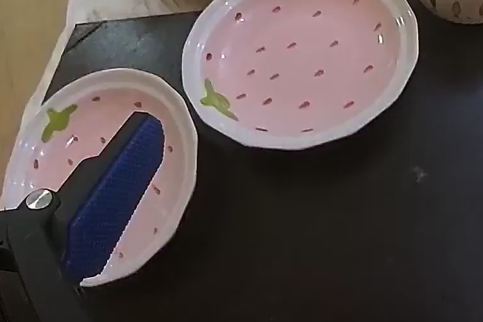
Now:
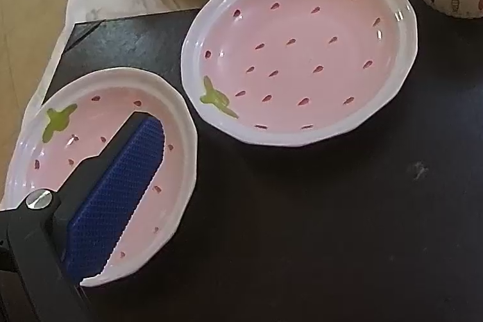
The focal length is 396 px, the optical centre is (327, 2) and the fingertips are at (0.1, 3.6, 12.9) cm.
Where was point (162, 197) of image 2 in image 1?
[162, 198]
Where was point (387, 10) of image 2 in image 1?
[388, 15]
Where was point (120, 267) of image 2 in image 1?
[119, 267]
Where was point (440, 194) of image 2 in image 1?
[439, 196]
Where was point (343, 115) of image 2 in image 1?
[343, 119]
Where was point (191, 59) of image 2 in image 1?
[192, 61]
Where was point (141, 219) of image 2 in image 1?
[140, 220]
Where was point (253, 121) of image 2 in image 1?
[254, 124]
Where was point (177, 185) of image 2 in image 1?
[177, 186]
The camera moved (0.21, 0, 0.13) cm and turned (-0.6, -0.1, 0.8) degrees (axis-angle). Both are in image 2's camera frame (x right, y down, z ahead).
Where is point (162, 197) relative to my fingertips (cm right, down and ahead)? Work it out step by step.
Match in image 1: (162, 198)
Lens distortion: too large to triangulate
Estimated depth ≈ 25.0 cm
Right of the camera ≈ -12.2 cm
Down from the camera ≈ 14.5 cm
From the fingertips = (right, down, depth) − fingertips = (-12.2, 14.5, 25.0) − (0.1, 3.6, 12.9) = (-12.3, 10.9, 12.1) cm
Between the fingers? no
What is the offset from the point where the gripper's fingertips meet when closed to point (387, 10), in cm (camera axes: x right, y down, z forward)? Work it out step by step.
Match in image 1: (388, 15)
Lens distortion: small
With the camera's turn undone = (388, 15) rotated by (0.6, 0.1, -0.8) degrees = (389, 10)
Shift in x = 389 − 387 = 2 px, too small to triangulate
Estimated depth ≈ 33.7 cm
Right of the camera = (x − centre x) × depth ÷ focal length = (387 − 327) × 33.7 ÷ 396 = 5.1 cm
Down from the camera = (y − centre y) × depth ÷ focal length = (10 − 2) × 33.7 ÷ 396 = 0.7 cm
From the fingertips = (right, down, depth) − fingertips = (5.1, 0.7, 33.7) − (0.1, 3.6, 12.9) = (5.0, -2.9, 20.8) cm
Between the fingers? no
